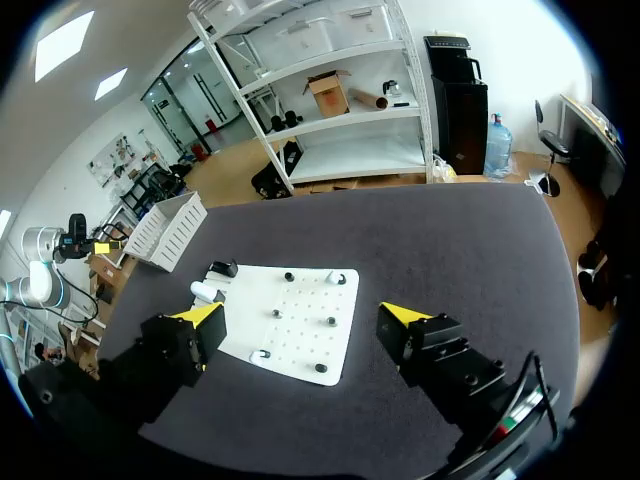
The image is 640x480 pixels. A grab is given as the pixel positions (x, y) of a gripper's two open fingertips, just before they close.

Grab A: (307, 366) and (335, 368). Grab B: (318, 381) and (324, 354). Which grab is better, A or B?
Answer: B

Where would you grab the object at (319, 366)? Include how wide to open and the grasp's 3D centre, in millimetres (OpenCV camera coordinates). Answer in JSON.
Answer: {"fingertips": [[318, 380], [323, 355]], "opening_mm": 33, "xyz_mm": [16, 160, 215]}

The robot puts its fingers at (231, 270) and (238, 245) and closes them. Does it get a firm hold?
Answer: No

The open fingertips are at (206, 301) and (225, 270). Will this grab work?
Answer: No

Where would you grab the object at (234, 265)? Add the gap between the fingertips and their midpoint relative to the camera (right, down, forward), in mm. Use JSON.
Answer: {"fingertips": [[224, 285], [230, 259]], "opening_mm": 58, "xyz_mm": [-150, 73, 370]}

